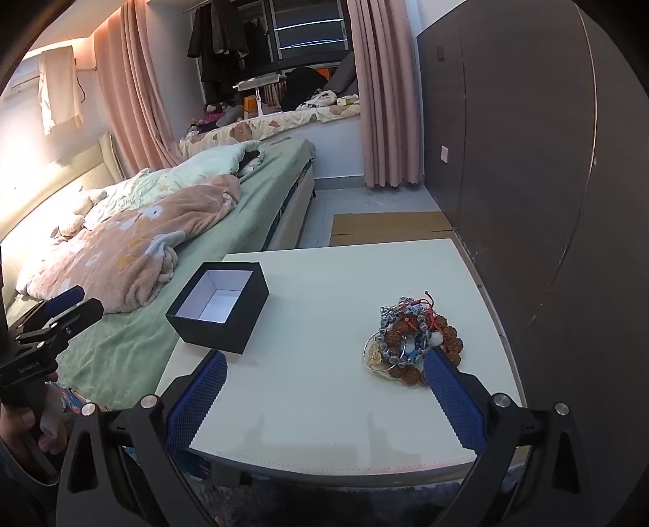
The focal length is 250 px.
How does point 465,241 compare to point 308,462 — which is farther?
point 465,241

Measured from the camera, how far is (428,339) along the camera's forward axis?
0.25 meters

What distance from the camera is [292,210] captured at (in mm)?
1077

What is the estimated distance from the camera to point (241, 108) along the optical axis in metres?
1.99

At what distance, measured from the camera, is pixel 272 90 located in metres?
1.93

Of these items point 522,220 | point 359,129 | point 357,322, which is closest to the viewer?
point 357,322

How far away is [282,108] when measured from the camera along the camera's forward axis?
166.2 cm

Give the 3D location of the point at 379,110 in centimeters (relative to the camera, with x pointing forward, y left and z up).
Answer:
(132.2, -35.4, 108.6)

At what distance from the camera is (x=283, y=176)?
97.5cm

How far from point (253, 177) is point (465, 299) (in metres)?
0.91

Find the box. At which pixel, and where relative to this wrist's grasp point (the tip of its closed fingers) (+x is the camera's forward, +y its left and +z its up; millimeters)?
(219,324), offset (137, 122, -17)

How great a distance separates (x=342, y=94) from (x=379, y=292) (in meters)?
1.84

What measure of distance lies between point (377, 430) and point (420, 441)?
45 millimetres

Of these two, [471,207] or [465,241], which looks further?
[465,241]

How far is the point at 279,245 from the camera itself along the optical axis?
2.894 feet

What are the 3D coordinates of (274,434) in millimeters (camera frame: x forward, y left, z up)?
(217, 51, -161)

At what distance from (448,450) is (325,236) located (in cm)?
125.9

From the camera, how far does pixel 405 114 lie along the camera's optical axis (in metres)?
1.35
